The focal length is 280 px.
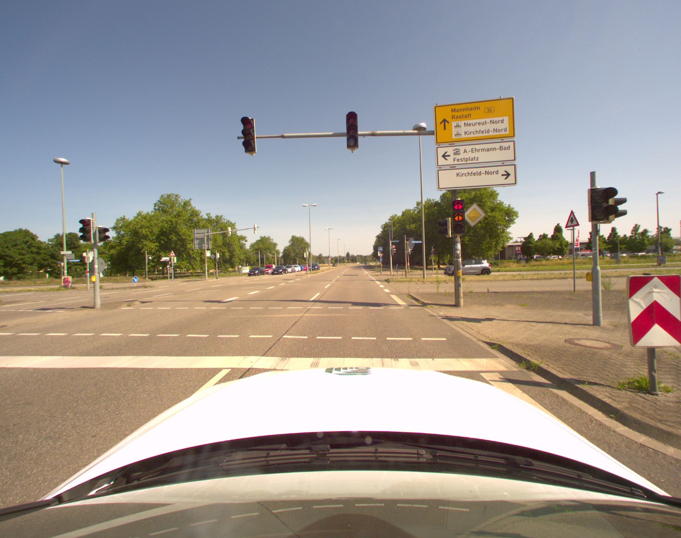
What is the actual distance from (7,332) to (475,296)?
567 inches

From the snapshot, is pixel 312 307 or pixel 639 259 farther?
pixel 639 259

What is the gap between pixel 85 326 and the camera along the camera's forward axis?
7425 millimetres

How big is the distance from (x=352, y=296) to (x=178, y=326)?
7.54 metres

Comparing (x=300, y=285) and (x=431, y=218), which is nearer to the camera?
(x=300, y=285)

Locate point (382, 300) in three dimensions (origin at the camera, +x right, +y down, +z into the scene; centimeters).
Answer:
(172, 126, 1130)

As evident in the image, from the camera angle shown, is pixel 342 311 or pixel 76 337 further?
pixel 342 311

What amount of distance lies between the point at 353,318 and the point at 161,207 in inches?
2304

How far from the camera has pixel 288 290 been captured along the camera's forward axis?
1647 centimetres

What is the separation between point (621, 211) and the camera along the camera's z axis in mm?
6097

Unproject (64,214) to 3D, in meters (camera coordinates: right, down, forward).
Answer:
(-26.27, -5.12, 27.00)

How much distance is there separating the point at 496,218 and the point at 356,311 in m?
42.8

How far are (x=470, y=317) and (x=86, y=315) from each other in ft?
38.3

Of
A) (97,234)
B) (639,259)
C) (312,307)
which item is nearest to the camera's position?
(312,307)

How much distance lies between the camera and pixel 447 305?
9.68m

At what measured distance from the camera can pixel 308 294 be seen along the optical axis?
13.8m

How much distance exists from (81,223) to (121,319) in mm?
4600

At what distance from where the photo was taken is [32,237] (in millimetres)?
59276

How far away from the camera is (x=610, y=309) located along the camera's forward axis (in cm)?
833

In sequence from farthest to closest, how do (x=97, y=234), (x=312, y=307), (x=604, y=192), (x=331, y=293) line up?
(x=331, y=293)
(x=97, y=234)
(x=312, y=307)
(x=604, y=192)

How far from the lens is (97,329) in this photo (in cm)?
698

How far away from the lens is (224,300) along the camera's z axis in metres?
11.9

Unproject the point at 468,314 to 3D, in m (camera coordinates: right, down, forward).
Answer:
(3.71, 1.28, 8.09)
